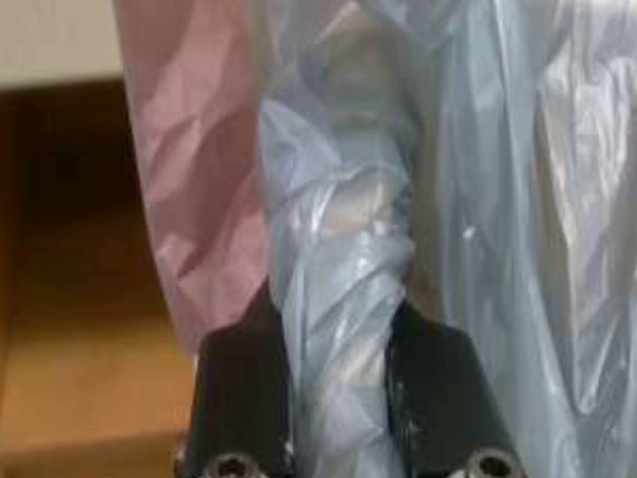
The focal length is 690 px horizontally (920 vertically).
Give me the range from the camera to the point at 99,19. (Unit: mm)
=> 321 millimetres, roughly.
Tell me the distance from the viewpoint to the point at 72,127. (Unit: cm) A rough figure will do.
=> Roughly 66 centimetres from the viewpoint.
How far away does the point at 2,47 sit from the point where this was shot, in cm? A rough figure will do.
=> The camera is 32 centimetres from the point at 2,47.
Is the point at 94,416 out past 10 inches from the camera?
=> yes
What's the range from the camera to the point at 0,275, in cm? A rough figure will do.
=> It's about 49 centimetres away.
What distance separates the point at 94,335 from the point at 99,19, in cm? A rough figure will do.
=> I'd say 24 centimetres.
